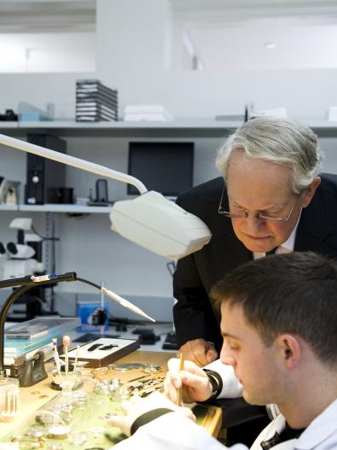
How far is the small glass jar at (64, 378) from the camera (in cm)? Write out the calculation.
Edges: (51, 380), (83, 380)
Actual size ≈ 8.4 cm
Size in the image = 83 - 51 = 32 px
Focal length ≈ 560 px
Depth = focal length * actual size / size in the image = 560 * 8.4 / 32 = 147.0 cm
